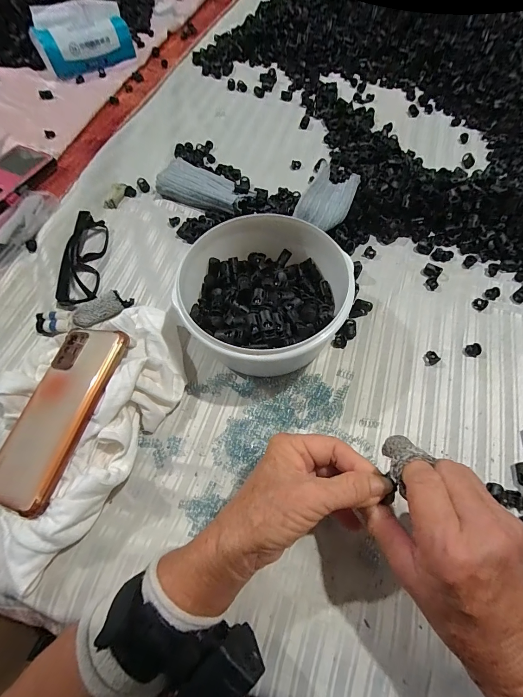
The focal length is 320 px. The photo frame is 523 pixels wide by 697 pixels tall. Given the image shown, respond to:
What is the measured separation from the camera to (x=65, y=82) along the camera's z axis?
640 mm

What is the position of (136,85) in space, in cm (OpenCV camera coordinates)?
(-23.1, -48.7, 62.8)

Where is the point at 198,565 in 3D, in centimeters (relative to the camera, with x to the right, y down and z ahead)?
(-3.8, 13.5, 19.4)

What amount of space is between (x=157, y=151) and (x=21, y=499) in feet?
1.668

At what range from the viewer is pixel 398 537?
193 millimetres

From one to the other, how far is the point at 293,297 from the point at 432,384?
16.9 centimetres

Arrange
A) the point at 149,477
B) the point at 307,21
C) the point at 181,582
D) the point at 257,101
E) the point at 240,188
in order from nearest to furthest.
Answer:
the point at 181,582 → the point at 149,477 → the point at 240,188 → the point at 257,101 → the point at 307,21

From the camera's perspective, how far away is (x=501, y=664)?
0.486 ft

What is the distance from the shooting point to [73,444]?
10.47 inches

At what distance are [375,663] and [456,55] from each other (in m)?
0.827

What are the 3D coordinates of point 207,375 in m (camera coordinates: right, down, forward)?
(-0.056, 0.029, 0.332)

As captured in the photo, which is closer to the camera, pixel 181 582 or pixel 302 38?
pixel 181 582

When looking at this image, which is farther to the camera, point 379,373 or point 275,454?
point 379,373

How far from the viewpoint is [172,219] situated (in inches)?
17.24

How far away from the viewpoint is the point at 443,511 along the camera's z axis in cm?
17.1

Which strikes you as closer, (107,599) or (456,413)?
(107,599)

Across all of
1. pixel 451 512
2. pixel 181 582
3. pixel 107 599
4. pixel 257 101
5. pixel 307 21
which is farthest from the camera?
pixel 307 21

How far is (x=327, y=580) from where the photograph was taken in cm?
24.4

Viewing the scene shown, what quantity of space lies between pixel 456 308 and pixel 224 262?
267 millimetres

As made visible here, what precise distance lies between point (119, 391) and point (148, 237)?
236 mm

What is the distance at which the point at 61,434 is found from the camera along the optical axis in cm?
27.0

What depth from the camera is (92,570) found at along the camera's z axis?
251 millimetres

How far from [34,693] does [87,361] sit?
22.8cm
